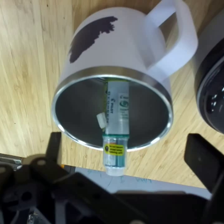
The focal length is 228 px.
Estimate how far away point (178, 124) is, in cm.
30.5
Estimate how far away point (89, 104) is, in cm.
22.7
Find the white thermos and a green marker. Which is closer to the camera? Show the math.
White thermos: pixel (123, 47), depth ≈ 14.9 cm
Green marker: pixel (116, 121), depth ≈ 17.9 cm
Comparison: 14.9 < 17.9
Closer to the camera: white thermos
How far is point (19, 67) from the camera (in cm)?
27.0
